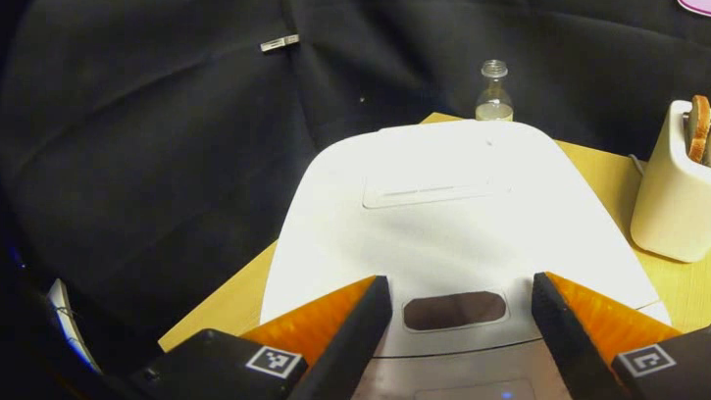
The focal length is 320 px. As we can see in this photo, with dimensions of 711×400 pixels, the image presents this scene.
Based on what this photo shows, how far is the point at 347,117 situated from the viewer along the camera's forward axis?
0.873 metres

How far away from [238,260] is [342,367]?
984mm

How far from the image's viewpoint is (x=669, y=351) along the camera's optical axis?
0.047 meters

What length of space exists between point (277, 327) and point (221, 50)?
2.603 ft

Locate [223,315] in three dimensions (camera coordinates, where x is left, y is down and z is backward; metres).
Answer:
(0.223, 0.209, -0.440)

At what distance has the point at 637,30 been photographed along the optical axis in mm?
287

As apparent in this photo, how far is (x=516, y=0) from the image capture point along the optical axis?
0.397m

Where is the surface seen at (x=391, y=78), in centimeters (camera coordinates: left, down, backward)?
(-7.6, -32.8, -70.1)

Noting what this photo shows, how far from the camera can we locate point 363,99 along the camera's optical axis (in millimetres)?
806

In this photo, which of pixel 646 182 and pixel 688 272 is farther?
pixel 646 182

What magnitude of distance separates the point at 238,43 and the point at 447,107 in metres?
0.574

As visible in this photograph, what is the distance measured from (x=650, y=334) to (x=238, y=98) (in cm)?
89.2

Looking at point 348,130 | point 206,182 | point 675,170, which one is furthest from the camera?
point 348,130

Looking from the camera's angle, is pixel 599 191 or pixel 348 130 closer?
pixel 599 191

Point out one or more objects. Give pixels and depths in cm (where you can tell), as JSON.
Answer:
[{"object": "dark button", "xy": [455, 310]}, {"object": "white toaster", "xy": [693, 189], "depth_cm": 18.0}, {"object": "white rice cooker", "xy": [445, 204]}, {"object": "small bottle", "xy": [494, 95], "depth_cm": 41.5}]

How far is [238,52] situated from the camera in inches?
27.65

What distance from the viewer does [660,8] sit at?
227 millimetres

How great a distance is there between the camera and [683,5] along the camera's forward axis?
0.190m
